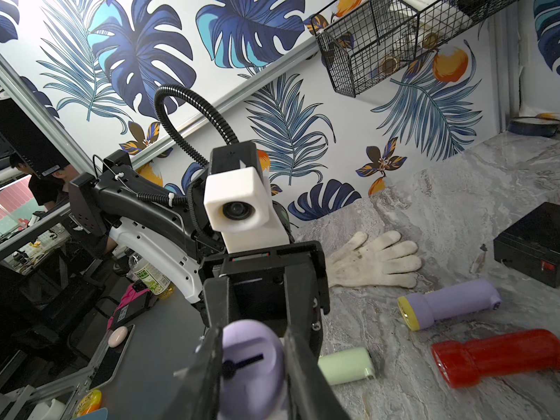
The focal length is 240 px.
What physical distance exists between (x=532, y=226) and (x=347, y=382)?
1.106ft

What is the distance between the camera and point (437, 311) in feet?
1.219

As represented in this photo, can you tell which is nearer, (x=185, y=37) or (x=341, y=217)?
(x=185, y=37)

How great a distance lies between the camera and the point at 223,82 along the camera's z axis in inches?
22.16

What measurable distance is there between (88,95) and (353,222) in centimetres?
74.0

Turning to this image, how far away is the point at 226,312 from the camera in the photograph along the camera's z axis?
0.148 meters

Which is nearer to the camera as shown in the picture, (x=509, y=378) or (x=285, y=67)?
(x=509, y=378)

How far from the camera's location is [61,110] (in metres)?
0.556

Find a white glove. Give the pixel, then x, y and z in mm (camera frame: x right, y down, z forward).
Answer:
[373,260], at (187, 95, 502)

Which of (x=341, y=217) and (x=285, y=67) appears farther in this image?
(x=341, y=217)

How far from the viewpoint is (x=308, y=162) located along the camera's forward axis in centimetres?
70.0

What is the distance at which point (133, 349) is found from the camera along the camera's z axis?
0.611 meters

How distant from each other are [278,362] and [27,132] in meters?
0.904

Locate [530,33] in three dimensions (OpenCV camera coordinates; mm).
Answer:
(534, -353, 559)

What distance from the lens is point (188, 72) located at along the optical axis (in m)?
0.545

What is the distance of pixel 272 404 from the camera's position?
0.266 ft

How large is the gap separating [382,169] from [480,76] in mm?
291

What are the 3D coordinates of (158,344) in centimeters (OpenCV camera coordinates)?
(-32.0, 32.6, 58.8)
